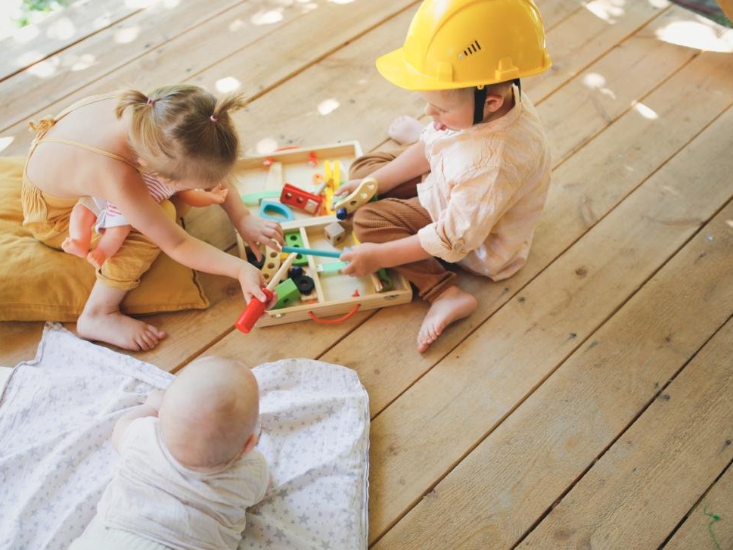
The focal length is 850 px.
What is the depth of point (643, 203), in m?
1.822
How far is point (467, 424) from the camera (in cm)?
154.7
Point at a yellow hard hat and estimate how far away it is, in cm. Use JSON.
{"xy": [469, 37], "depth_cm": 135.2}
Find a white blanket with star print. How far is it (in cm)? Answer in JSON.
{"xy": [77, 464], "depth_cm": 146.0}
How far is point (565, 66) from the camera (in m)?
2.061
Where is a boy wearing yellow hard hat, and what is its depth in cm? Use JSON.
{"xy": [460, 147], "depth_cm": 148.6}
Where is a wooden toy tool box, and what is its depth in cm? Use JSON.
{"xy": [311, 233], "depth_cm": 174.9}
